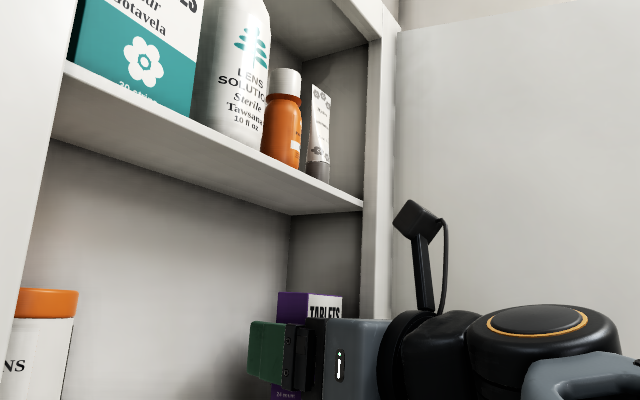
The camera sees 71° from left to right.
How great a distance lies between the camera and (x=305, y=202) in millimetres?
418

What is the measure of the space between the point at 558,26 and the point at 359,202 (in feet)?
0.82

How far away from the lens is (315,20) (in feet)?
1.47

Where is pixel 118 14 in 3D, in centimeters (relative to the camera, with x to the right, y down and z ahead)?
(-10.4, -9.6, 23.2)

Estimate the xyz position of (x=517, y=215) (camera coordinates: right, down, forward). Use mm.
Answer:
(175, 14, 399)

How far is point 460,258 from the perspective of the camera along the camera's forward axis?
0.41m

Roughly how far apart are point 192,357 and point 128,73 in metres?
0.23

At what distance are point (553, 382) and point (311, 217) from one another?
319mm

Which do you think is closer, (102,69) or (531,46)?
(102,69)

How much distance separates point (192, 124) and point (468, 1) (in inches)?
25.43

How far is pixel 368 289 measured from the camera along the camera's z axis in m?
0.40

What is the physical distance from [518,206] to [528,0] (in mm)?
445

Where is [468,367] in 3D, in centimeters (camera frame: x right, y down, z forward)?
(7.8, 8.8, 23.7)

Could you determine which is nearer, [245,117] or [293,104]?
[245,117]

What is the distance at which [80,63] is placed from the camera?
212 mm

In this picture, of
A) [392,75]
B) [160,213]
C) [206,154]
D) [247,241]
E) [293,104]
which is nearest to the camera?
[206,154]

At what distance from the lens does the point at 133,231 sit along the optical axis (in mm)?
323

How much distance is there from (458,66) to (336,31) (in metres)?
0.13

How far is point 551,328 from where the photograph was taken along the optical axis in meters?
0.21

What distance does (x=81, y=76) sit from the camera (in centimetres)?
20.1

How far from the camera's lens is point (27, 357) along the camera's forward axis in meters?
0.21

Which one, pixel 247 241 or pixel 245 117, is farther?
pixel 247 241

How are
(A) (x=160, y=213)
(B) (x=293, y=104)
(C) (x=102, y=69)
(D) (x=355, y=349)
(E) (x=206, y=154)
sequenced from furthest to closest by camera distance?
(B) (x=293, y=104) > (A) (x=160, y=213) > (E) (x=206, y=154) > (D) (x=355, y=349) > (C) (x=102, y=69)
